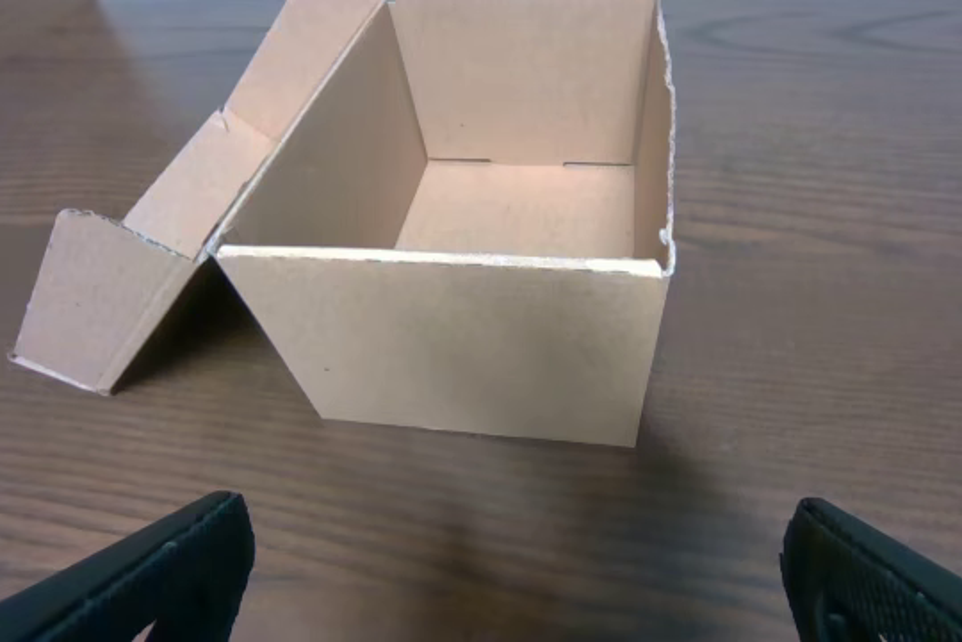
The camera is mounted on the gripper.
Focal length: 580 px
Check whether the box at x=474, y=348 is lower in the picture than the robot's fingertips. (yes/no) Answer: No.
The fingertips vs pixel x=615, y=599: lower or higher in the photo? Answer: Higher.
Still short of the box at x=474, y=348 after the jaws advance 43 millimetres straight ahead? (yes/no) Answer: Yes.
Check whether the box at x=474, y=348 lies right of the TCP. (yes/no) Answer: No.
